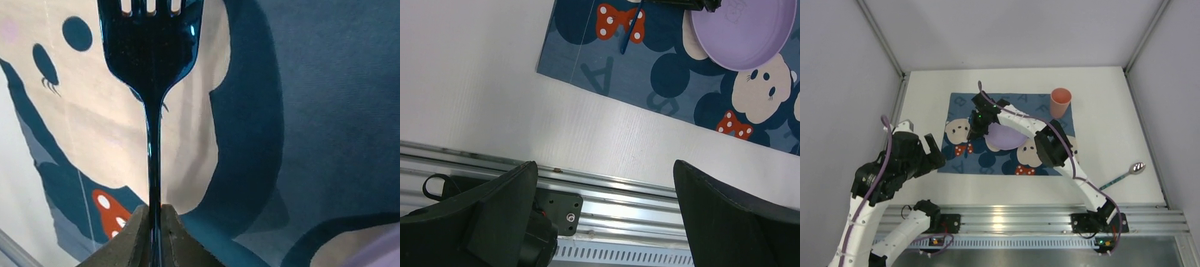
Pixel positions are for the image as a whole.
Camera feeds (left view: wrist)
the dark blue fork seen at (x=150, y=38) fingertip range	3.1 inches.
